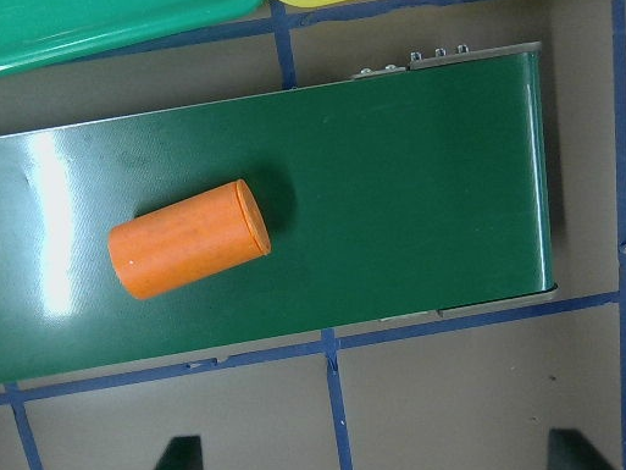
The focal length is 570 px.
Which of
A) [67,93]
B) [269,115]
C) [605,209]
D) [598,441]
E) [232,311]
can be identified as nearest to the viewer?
[269,115]

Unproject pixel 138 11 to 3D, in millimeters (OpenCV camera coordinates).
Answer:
(-114, -147, 377)

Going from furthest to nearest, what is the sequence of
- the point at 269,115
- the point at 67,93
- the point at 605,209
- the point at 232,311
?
the point at 605,209
the point at 67,93
the point at 232,311
the point at 269,115

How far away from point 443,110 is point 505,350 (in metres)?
0.215

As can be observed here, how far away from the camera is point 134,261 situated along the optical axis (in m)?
0.324

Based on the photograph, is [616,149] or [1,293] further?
[616,149]

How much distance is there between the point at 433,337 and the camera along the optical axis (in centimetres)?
44.2

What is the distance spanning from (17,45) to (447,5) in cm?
28.6

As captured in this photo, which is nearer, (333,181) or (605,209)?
(333,181)

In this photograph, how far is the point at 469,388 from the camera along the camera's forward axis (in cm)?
45.4

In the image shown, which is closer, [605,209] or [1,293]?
[1,293]

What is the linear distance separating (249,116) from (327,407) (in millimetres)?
244

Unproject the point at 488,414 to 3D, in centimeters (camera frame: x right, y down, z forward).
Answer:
(14.4, 14.7, 46.0)

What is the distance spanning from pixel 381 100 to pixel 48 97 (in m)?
0.228

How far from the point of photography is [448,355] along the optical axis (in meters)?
0.446

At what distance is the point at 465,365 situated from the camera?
0.449 m

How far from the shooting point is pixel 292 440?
458 mm

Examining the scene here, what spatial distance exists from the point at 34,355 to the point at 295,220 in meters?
0.185

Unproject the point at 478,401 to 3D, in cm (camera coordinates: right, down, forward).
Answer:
(13.5, 13.5, 45.7)

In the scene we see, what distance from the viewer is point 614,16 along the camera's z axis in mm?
391

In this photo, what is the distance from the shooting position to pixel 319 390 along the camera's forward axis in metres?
0.448

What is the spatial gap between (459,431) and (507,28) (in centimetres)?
31.4

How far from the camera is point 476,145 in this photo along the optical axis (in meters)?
0.338
